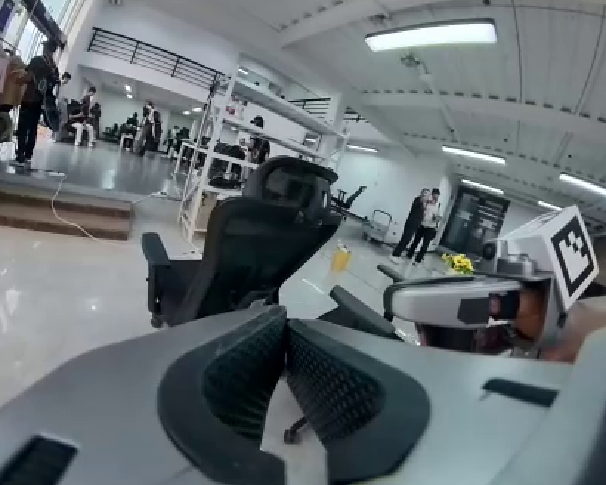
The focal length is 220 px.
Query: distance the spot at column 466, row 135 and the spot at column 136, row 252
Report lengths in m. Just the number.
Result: 5.60
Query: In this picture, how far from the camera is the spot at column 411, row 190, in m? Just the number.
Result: 5.07
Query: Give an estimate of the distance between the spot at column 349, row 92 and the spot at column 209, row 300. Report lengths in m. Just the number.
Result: 4.10
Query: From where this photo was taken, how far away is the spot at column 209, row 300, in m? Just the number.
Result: 0.70
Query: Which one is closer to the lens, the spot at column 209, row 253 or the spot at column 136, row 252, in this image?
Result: spot at column 209, row 253
